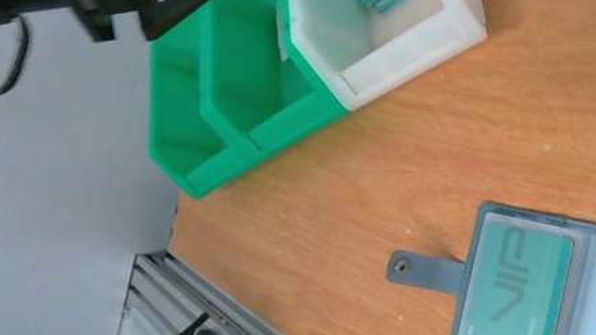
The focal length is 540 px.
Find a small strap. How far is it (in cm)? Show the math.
Location: (423, 273)
Opposite edges: (387, 264), (462, 278)
Apparent span = sqrt((462 - 387)**2 + (278 - 264)**2) = 76 px
Real span ~ 5.1 cm
Distance from the camera = focal length * real span / apparent span = 540 * 5.1 / 76 = 36.2 cm
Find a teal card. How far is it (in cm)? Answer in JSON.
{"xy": [515, 296], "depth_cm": 30.3}
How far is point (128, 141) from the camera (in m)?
0.668
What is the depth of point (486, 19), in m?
0.354
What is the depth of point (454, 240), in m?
0.351
